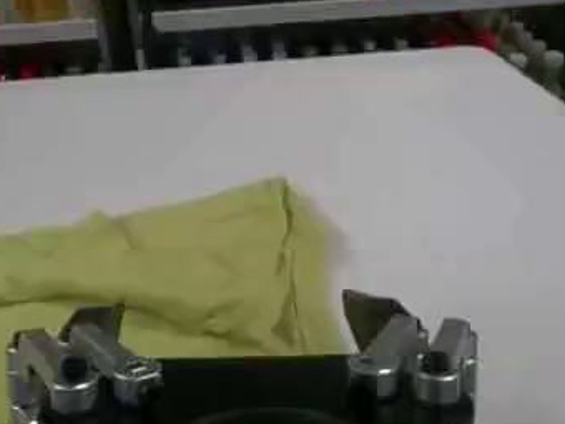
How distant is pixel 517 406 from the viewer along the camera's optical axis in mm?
270

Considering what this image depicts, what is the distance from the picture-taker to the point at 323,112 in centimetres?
53.4

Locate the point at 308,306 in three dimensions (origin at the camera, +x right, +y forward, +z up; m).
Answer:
(0.014, 0.321, -0.054)

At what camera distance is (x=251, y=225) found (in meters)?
0.381

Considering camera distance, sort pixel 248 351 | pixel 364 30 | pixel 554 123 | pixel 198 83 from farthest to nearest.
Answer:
pixel 364 30 > pixel 198 83 > pixel 554 123 > pixel 248 351

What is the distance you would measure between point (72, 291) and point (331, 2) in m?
0.913

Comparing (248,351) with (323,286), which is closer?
(248,351)

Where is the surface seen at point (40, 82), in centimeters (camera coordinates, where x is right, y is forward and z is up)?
(-28.1, 60.9, 15.0)

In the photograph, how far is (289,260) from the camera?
1.153ft

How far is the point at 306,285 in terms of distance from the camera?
336 mm

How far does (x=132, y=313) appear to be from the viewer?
0.316m

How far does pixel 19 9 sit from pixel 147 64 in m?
0.282

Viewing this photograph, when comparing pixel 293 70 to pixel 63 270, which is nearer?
pixel 63 270

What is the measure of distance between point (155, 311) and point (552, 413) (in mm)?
206

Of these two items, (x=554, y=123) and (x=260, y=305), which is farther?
(x=554, y=123)

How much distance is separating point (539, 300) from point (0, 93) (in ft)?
1.830

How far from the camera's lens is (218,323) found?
310 mm

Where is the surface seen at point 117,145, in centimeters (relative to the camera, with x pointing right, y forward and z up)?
(-14.9, 48.2, 6.0)

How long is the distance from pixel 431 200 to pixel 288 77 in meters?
0.262

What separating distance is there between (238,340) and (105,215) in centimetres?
15.0

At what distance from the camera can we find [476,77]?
1.980ft

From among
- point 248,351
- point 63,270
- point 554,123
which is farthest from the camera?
point 554,123

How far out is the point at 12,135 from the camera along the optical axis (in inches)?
19.77
